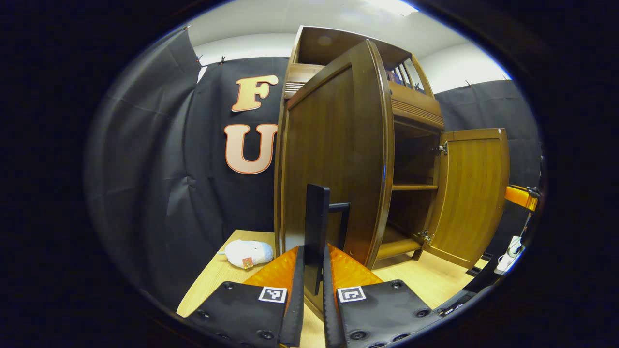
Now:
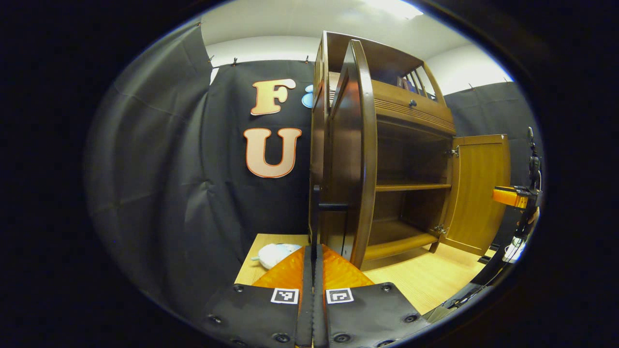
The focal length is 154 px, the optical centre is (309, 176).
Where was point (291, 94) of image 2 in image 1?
[272, 89]
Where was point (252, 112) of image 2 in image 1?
[233, 108]
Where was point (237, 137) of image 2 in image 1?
[218, 134]
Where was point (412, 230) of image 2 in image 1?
[395, 234]
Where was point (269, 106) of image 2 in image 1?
[250, 102]
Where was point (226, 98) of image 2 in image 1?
[211, 95]
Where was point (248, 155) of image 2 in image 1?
[227, 151]
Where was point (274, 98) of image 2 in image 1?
[256, 95]
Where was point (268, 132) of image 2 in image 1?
[247, 128]
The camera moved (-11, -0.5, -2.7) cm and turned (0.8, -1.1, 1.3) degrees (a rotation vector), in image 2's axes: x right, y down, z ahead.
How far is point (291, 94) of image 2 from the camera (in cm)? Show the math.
Same point in image 1: (272, 89)
Lens distortion: too large to triangulate
Depth: about 82.9 cm
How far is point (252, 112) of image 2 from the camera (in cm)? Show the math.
Same point in image 1: (233, 108)
Lens distortion: too large to triangulate
Depth: about 81.8 cm
